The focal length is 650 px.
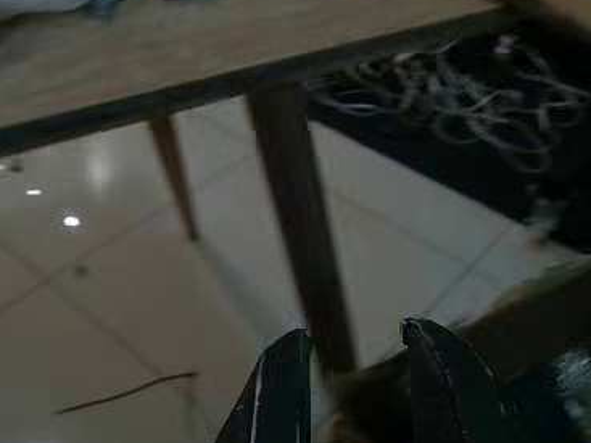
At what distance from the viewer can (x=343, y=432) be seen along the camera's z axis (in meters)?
0.37

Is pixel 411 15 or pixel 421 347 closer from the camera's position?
pixel 421 347

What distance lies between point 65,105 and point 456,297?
997 millimetres

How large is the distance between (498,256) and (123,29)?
1.05 meters

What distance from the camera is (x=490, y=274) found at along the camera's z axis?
1.25m

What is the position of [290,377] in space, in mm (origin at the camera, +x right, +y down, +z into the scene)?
(-1, 22, 91)

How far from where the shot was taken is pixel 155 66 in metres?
0.34

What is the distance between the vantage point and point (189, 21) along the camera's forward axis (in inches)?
14.81

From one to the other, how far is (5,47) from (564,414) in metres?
0.43

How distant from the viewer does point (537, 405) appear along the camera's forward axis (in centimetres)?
47.3

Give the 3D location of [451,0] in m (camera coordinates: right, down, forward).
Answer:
(0.094, -0.132, 0.403)

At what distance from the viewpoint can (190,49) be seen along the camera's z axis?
353mm

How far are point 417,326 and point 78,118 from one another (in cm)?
23.8

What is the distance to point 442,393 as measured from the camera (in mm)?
87

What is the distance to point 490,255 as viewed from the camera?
128.2 cm

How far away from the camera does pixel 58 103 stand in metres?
0.31

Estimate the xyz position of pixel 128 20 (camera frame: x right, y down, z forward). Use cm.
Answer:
(-9.3, -11.1, 37.3)

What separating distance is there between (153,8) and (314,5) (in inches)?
3.68

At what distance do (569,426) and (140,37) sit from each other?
1.261ft
